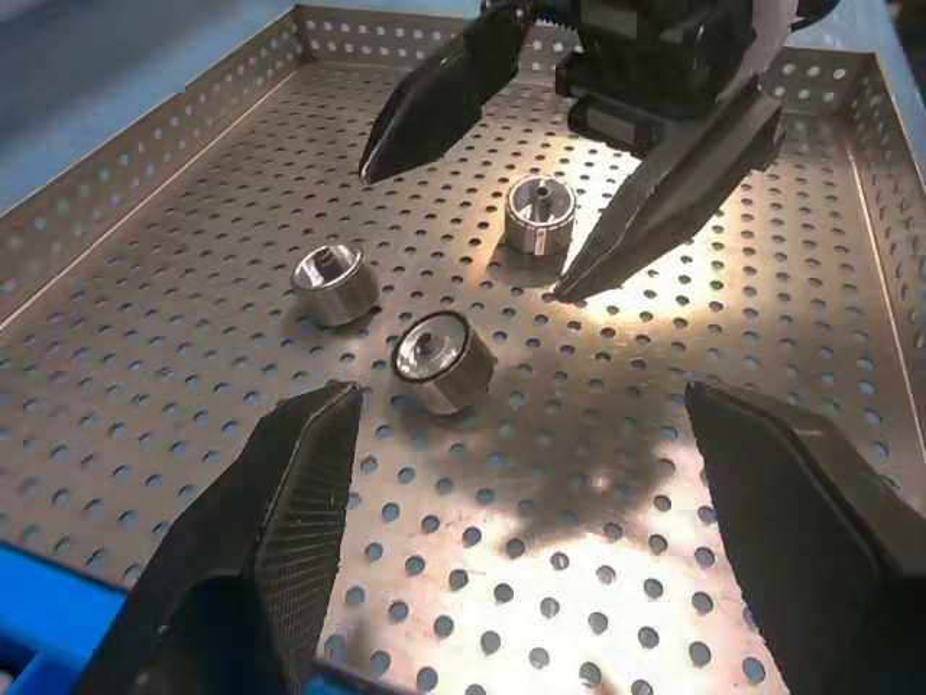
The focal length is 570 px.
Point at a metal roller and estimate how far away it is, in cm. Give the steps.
Position in the image: (442, 361)
Opposite edges: (413, 324), (473, 400)
Apparent size = sqrt((473 - 413)^2 + (400 - 324)^2) = 97 px
Real size ≈ 3.8 cm
Depth = focal length * real size / apparent size = 570 * 3.8 / 97 = 22.3 cm
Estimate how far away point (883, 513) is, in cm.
6.3
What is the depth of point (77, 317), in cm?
27.0
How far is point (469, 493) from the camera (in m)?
0.20
